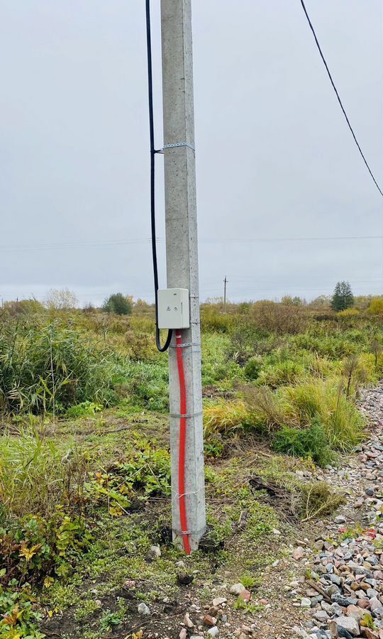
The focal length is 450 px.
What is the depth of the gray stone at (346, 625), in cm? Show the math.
Edge pixels: (333, 620), (359, 630)
True size ≈ 12.9 cm
Size in pixels = √((359 − 333)² + (630 − 620)²) = 28 px
Distance = focal length × true size / size in pixels = 450 × 12.9 / 28 = 207.3 cm
